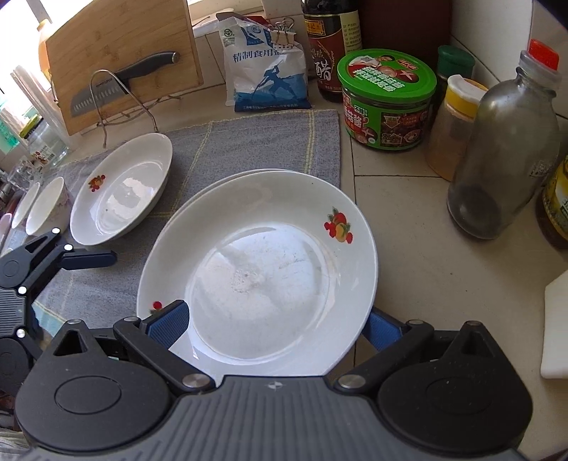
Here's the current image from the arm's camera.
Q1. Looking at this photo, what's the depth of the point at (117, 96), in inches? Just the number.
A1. 13.6

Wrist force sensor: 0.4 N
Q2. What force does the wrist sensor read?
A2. 0.4 N

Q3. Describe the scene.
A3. A two-fingered gripper is over a kitchen counter, by a large white plate with small fruit designs. A smaller plate sits on a grey cloth to the left, near a wooden cutting board and a knife. Bottles, a green-lidded container and a blue and white bag stand towards the back and right.

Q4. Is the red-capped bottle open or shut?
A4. It is shut, with its red cap on.

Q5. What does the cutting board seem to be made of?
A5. It seems to be made of wood.

